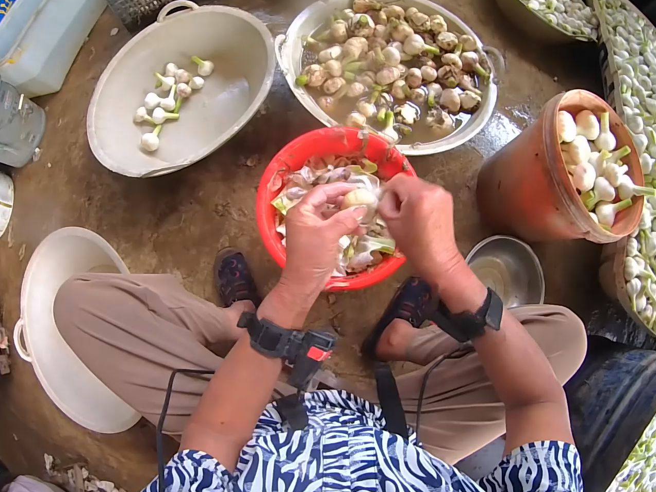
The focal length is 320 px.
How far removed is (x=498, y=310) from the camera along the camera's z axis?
30.8cm

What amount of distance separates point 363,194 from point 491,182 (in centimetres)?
51.3

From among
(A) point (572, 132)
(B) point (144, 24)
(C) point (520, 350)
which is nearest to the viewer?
(C) point (520, 350)

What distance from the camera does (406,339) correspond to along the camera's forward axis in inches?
24.23

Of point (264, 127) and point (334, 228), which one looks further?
point (264, 127)

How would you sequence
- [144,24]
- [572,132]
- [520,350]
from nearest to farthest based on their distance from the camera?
1. [520,350]
2. [572,132]
3. [144,24]

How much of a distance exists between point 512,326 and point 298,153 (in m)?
0.441

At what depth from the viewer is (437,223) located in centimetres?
30.7

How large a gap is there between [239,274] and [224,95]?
510mm

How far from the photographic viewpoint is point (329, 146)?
56.4 centimetres

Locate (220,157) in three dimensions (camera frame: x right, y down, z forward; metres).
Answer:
(-0.280, -0.233, 0.771)

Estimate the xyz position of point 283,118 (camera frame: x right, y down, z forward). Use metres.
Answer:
(-0.122, -0.351, 0.814)

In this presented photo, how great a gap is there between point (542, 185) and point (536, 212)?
0.098 metres

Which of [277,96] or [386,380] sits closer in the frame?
[386,380]

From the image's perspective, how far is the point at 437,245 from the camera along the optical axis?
0.310m

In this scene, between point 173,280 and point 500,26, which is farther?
point 500,26

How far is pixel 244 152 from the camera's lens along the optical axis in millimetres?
789

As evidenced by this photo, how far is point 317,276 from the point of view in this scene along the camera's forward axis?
0.334 m

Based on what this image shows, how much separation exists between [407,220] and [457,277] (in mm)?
82

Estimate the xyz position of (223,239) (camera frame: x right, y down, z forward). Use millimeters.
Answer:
(-260, -16, 756)

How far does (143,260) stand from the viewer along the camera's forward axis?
0.744 meters

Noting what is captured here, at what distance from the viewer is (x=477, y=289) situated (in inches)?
12.42

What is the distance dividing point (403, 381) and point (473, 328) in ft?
0.668
